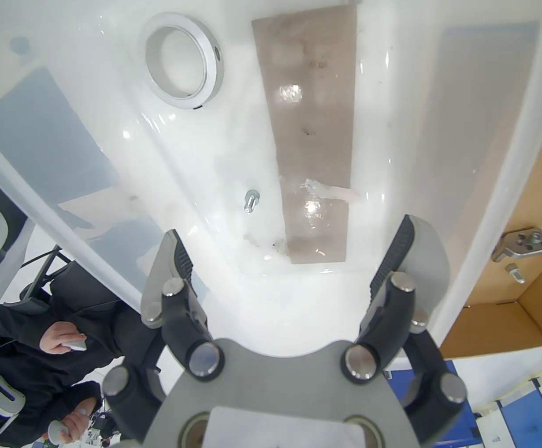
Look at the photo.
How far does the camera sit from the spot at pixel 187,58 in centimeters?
12.3 centimetres.
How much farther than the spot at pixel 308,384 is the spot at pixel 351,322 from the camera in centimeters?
27.7 centimetres.
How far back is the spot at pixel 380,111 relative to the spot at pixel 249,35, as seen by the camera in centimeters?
2.0 centimetres.
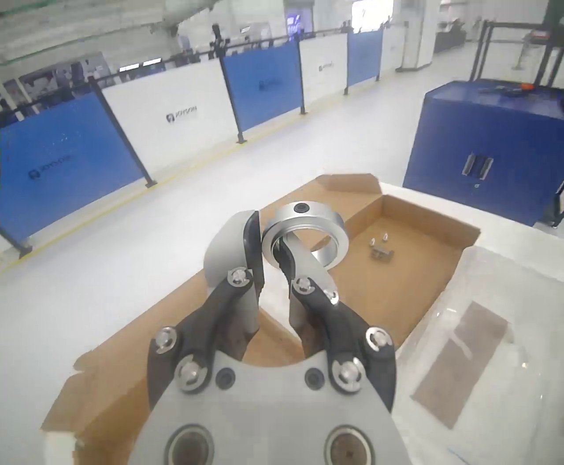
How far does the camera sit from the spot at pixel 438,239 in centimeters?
47.1 centimetres.
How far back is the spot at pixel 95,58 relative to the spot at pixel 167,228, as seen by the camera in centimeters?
46.9 centimetres.
